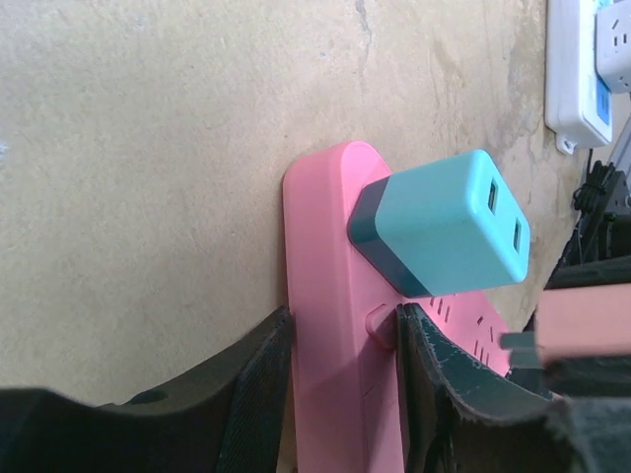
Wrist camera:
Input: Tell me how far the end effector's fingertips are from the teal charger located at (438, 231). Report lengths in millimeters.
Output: about 47mm
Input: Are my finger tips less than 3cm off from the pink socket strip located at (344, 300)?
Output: yep
